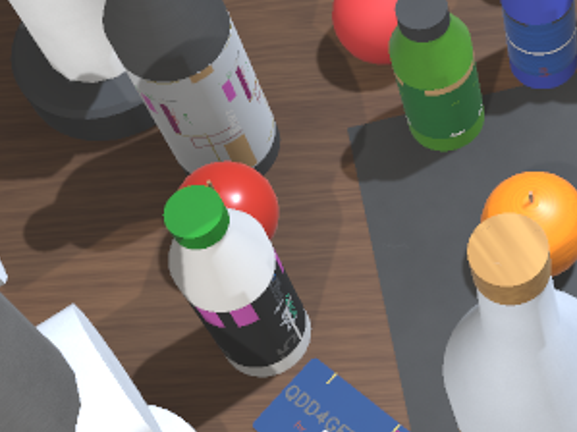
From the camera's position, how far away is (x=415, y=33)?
31.10 inches

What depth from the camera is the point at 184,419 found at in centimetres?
83.8

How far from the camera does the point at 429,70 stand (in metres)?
0.809

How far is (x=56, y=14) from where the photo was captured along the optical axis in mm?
860
